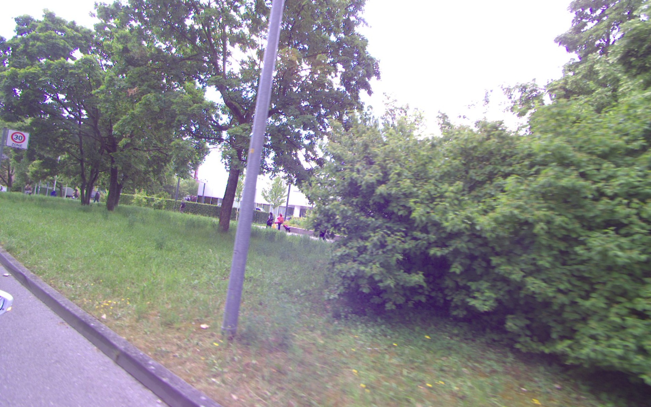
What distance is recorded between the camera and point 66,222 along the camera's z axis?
10.9m

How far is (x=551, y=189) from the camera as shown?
3.77 metres

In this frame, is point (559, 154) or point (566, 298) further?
point (559, 154)

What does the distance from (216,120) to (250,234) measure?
535 inches

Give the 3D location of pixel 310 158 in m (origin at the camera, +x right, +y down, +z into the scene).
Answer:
(-0.83, -2.62, 16.81)

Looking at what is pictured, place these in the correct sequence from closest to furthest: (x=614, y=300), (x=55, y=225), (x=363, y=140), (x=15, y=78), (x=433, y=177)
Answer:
(x=614, y=300), (x=433, y=177), (x=363, y=140), (x=55, y=225), (x=15, y=78)

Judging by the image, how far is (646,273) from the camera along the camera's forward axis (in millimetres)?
3570

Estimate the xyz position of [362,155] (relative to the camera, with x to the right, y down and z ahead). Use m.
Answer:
(0.62, -0.95, 5.75)

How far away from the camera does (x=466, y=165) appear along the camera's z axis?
5.47 m

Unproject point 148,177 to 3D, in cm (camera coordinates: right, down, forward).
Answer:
(-1360, -257, 2543)

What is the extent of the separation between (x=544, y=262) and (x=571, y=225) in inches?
20.8

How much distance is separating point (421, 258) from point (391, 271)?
0.71 metres

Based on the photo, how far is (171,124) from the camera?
39.8 feet

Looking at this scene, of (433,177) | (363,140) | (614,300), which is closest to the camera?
(614,300)

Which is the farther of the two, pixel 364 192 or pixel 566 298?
pixel 364 192

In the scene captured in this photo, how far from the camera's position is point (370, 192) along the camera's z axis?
5.42 m

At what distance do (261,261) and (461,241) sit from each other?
5354 mm

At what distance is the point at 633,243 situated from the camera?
11.5 feet

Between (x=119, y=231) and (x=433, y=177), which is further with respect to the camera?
(x=119, y=231)

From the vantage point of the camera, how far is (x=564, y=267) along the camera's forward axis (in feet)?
13.5

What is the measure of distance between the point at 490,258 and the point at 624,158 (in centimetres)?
222

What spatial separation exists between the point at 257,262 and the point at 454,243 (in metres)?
5.20

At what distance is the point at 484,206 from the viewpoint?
467 cm
